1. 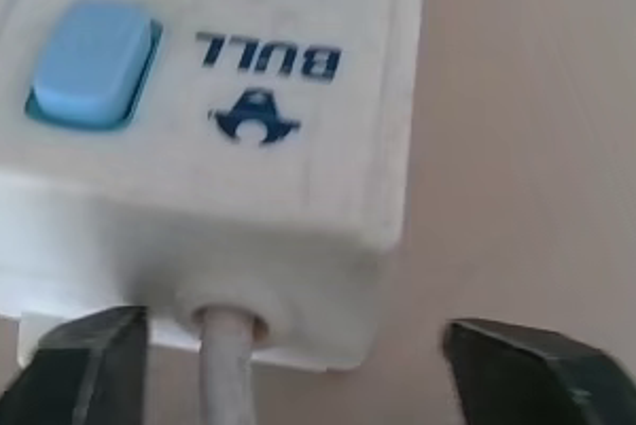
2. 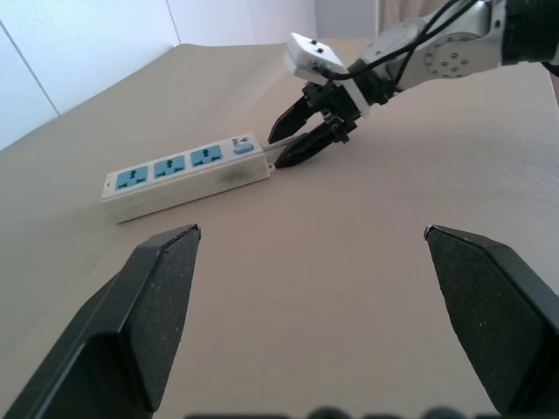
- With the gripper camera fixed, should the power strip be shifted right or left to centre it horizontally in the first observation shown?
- Right.
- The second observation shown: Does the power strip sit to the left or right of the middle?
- Left.
